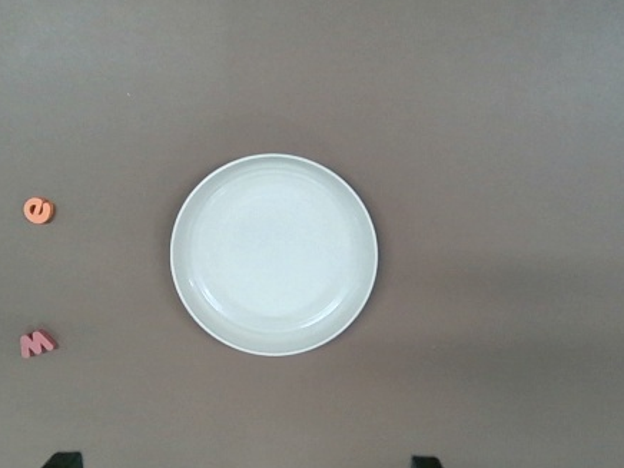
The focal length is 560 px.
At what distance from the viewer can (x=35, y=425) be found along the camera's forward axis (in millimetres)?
582

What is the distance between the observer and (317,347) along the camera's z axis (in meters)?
0.571

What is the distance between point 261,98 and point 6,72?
24.1 cm

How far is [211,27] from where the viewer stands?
1.684 feet

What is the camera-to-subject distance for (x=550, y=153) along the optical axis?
0.542m

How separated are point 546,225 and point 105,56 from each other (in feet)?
1.482

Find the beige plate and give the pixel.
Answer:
(274,255)

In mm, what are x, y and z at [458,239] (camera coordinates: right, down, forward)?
(144, 6, 555)

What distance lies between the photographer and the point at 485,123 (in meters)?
0.535

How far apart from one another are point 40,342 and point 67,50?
293 mm

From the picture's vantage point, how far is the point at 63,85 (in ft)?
1.701

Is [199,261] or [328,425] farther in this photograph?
[328,425]

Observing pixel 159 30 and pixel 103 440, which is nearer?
pixel 159 30

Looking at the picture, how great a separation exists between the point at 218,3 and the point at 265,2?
43mm

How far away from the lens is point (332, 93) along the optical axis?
0.527 metres

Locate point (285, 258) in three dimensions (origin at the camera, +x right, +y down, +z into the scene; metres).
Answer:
(-0.027, 0.025, 0.549)

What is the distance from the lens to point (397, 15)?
516 millimetres
